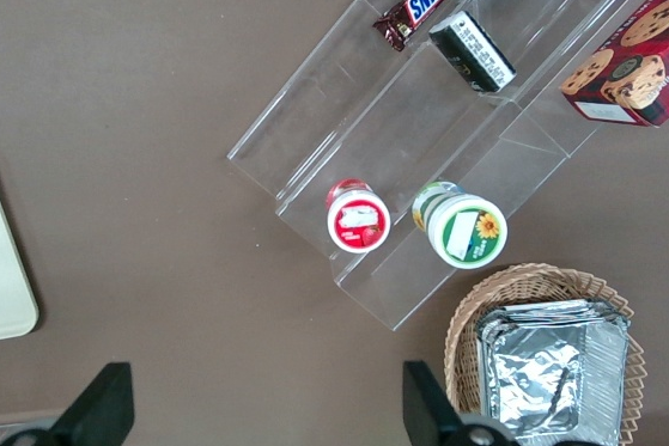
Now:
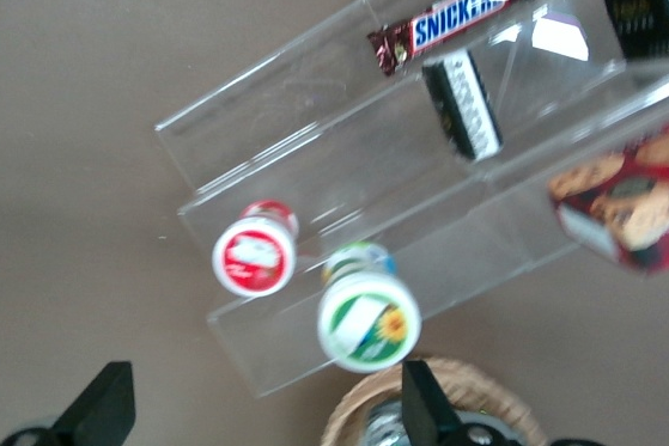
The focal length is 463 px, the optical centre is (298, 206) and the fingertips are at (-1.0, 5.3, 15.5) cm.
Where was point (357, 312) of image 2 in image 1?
[458, 226]
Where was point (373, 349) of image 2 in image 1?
[479, 249]
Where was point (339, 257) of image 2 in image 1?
[422, 199]
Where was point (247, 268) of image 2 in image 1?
[355, 231]
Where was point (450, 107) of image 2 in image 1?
[465, 57]
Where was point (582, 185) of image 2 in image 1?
[587, 80]
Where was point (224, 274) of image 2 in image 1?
[340, 242]
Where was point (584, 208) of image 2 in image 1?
[595, 95]
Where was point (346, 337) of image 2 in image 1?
[456, 248]
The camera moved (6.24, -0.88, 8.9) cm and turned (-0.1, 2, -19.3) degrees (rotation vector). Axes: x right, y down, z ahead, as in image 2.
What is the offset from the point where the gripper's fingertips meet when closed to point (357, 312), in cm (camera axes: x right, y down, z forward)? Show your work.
In image 1: (458, 226)
Lens distortion: small
Without the rotation = (458, 226) rotated by (0.1, -2, 19.3) degrees = (425, 274)
Parallax in x = 425 - 357 = 68 px
Pixels from centre = 425 - 298 = 127 px
Depth = (focal length * move right - pixels from centre * move ahead) / parallax = (463 * 6.24 - 127 * 8.9) / 68 = (2889.12 - 1130.3) / 68 = 1758.82 / 68 = 25.9 cm
Right of the camera = (x - centre x) * depth / focal length = (357 - 298) * 25.9 / 463 = 3.3 cm
Down from the camera = (y - centre y) * depth / focal length = (312 - 206) * 25.9 / 463 = 5.9 cm
Offset = (right, down, depth) - fingertips = (3.3, 5.9, 25.9) - (-1.0, 5.3, 15.5) = (4.3, 0.6, 10.4) cm
Is that point where the fingertips would close? no
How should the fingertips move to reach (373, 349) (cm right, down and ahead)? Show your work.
In image 1: (479, 249)
Lens distortion: small
Without the rotation = (479, 249) rotated by (0.1, -2, 19.3) degrees = (437, 302)
Parallax in x = 437 - 373 = 64 px
Pixels from centre = 437 - 298 = 139 px
Depth = (focal length * move right - pixels from centre * move ahead) / parallax = (463 * 6.24 - 139 * 8.9) / 64 = (2889.12 - 1237.1) / 64 = 1652.02 / 64 = 25.8 cm
Right of the camera = (x - centre x) * depth / focal length = (373 - 298) * 25.8 / 463 = 4.2 cm
Down from the camera = (y - centre y) * depth / focal length = (349 - 206) * 25.8 / 463 = 8.0 cm
Offset = (right, down, depth) - fingertips = (4.2, 8.0, 25.8) - (-1.0, 5.3, 15.5) = (5.2, 2.7, 10.3) cm
Is that point where the fingertips would close? no
